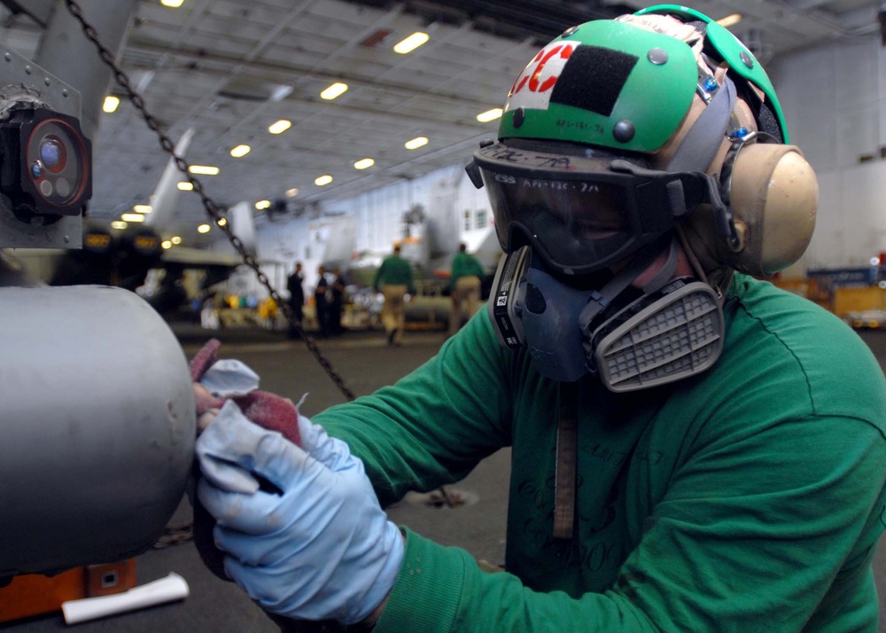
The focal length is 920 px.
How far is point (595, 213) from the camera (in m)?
0.743
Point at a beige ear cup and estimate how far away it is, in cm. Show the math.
Position in the image: (771, 208)
Opposite edges: (762, 276), (778, 144)
Size in the image = √((778 − 762)² + (276 − 144)²) = 133 px
Actual size ≈ 10.2 cm
Depth = focal length × actual size ÷ size in the image = 920 × 10.2 ÷ 133 = 70.6 cm
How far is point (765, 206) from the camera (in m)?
0.708
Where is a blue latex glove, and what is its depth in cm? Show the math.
Position in the image: (298, 523)
Opposite edges: (211, 424), (376, 606)
Size in the image = √((376 − 211)² + (606 − 424)²) = 246 px
Actual size ≈ 15.8 cm
Depth = focal length × actual size ÷ size in the image = 920 × 15.8 ÷ 246 = 59.1 cm
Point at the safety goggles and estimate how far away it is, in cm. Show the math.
Position in the image: (581, 201)
Opposite edges: (475, 185), (719, 203)
Size in the image = √((719 − 475)² + (203 − 185)²) = 245 px
Actual size ≈ 19.7 cm
Depth = focal length × actual size ÷ size in the image = 920 × 19.7 ÷ 245 = 74.0 cm
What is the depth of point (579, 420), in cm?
81.6
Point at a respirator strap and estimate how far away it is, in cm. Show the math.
Position in the image: (566, 460)
Opposite edges: (563, 538), (570, 382)
Size in the image = √((570 − 563)² + (538 − 382)²) = 156 px
Actual size ≈ 13.7 cm
Depth = focal length × actual size ÷ size in the image = 920 × 13.7 ÷ 156 = 80.8 cm
